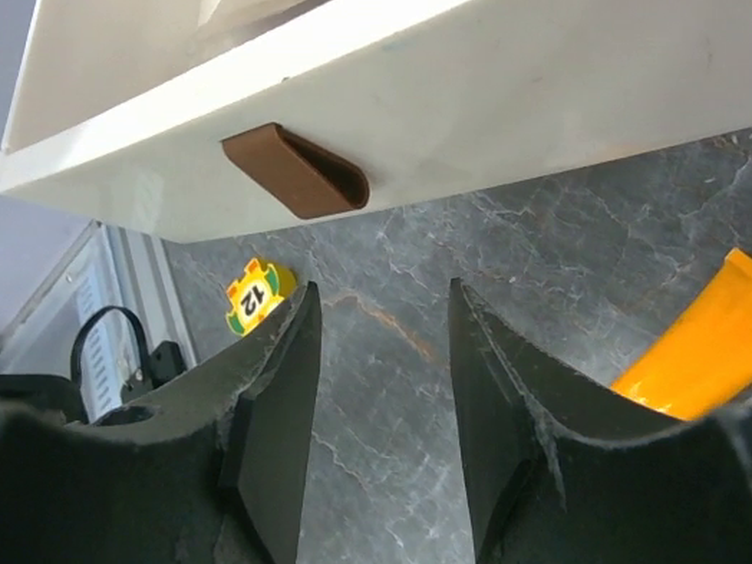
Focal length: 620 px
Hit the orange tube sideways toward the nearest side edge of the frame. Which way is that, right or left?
Right.

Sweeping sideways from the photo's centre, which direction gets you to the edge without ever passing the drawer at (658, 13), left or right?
Left.

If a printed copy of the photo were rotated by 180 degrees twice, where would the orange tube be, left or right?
Right.

